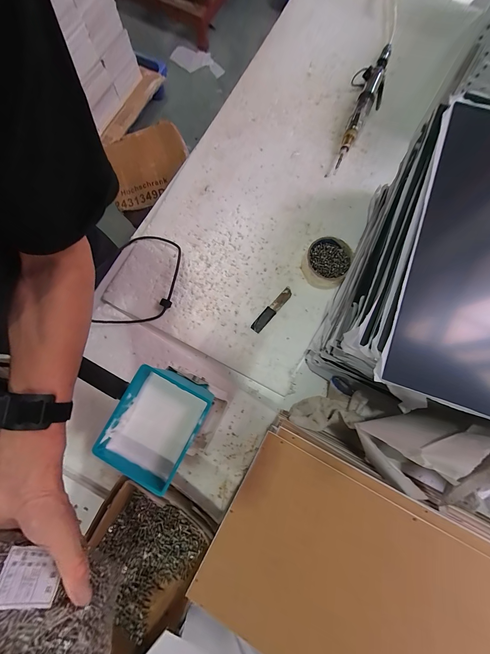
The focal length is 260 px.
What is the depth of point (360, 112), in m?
0.512
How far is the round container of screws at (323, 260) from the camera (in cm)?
47.9
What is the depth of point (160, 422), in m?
0.277
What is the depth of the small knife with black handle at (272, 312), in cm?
48.2
